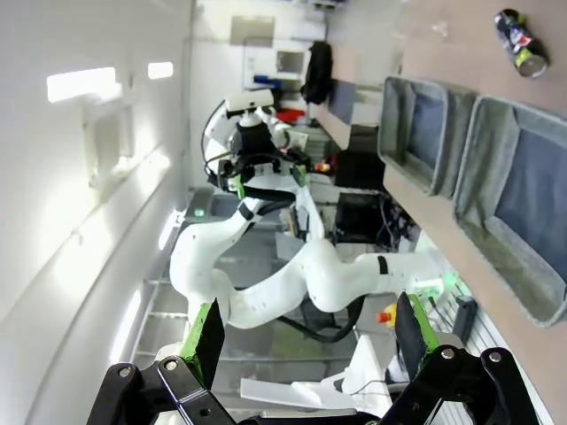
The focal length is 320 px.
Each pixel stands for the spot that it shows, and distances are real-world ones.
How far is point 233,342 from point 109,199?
1.944 meters

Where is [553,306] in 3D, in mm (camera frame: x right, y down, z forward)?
(354, 114, 308)

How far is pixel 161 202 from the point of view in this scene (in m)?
4.323

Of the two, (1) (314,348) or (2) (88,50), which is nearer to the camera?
(2) (88,50)

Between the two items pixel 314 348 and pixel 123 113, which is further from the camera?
pixel 314 348

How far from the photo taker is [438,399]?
0.080m

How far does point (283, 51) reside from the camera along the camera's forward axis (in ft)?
17.157

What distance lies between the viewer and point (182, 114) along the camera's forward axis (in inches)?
201.91

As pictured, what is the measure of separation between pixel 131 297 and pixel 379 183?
2743mm

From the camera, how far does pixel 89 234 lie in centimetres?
235.6

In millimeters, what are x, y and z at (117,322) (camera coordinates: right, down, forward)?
(-1606, 997, 2764)

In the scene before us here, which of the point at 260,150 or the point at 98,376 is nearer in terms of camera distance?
the point at 260,150

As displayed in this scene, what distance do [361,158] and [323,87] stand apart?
0.615 metres

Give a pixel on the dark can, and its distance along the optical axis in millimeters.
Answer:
[518,39], 327 millimeters

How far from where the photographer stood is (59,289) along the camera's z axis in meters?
1.856

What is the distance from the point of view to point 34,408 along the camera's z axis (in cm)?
130.7

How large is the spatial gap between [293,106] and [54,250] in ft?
15.894

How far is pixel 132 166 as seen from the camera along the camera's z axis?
324.8cm
